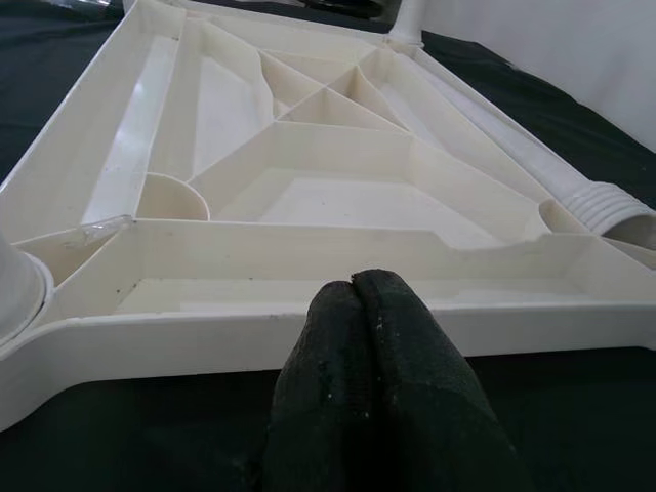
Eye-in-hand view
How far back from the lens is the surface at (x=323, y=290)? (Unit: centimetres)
Approx. 9 cm
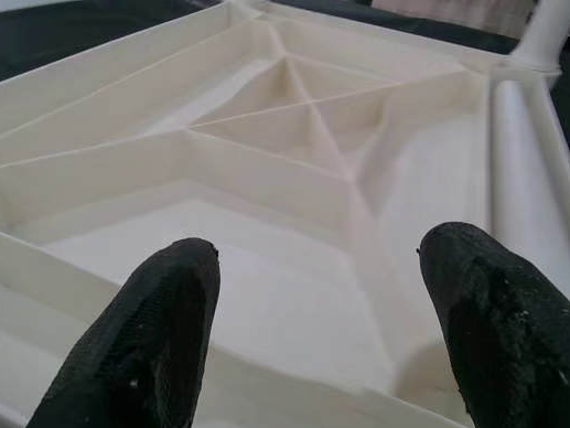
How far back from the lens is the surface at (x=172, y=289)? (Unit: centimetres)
Approx. 8 cm
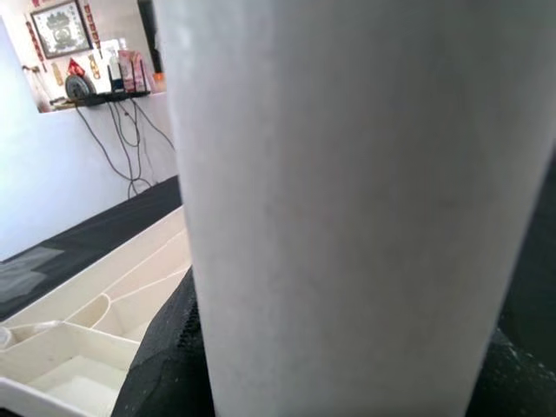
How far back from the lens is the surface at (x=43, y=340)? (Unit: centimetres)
Approx. 26 cm
